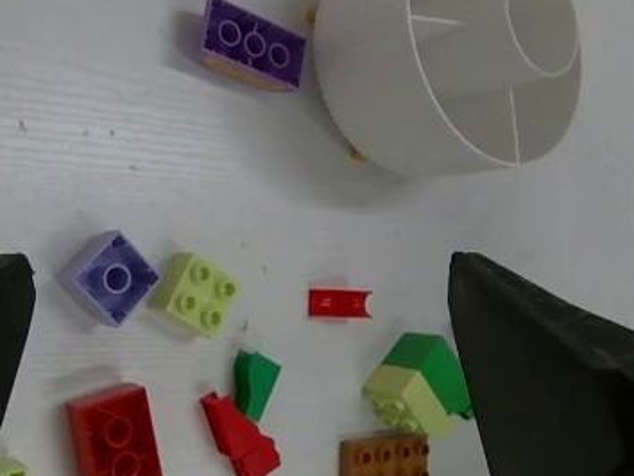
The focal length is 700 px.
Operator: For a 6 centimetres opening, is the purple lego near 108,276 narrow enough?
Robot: Yes.
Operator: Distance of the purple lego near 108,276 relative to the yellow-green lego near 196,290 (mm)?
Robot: About 43 millimetres.
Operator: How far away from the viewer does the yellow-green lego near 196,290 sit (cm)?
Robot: About 34.2 centimetres.
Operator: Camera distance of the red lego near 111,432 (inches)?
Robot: About 12.4 inches.
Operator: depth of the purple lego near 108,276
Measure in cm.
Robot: About 32.7 centimetres.
